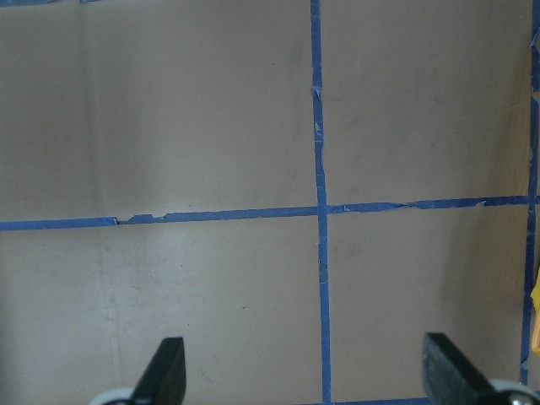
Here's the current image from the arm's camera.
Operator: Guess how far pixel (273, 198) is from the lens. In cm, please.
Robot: 43.3 centimetres
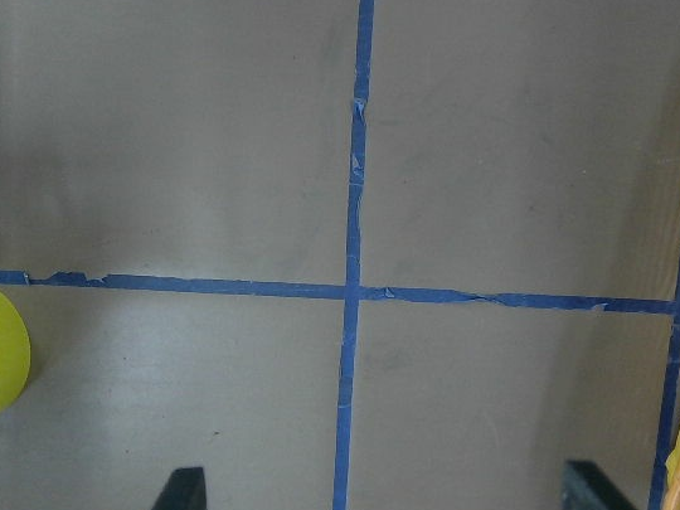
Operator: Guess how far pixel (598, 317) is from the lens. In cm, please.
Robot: 41.8 centimetres
